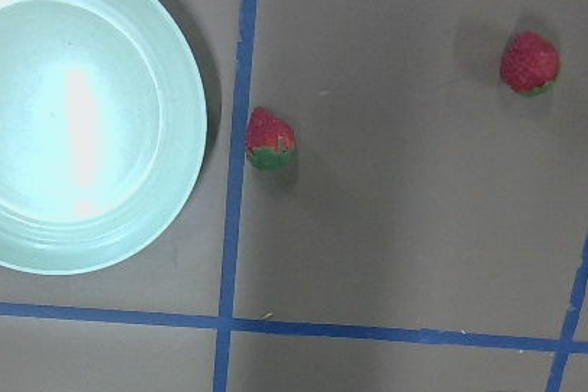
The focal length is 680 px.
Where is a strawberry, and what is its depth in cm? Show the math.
Position in the image: (529, 70)
Edges: (507, 48), (552, 82)
Apparent size = √((552 − 507)² + (82 − 48)²) = 56 px
Real size ≈ 3.2 cm
Distance = focal length × real size ÷ apparent size = 680 × 3.2 ÷ 56 = 38.9 cm
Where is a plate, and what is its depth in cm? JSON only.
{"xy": [42, 101], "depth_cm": 41.8}
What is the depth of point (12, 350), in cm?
48.4
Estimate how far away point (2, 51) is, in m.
0.407
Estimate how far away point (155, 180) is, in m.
0.425
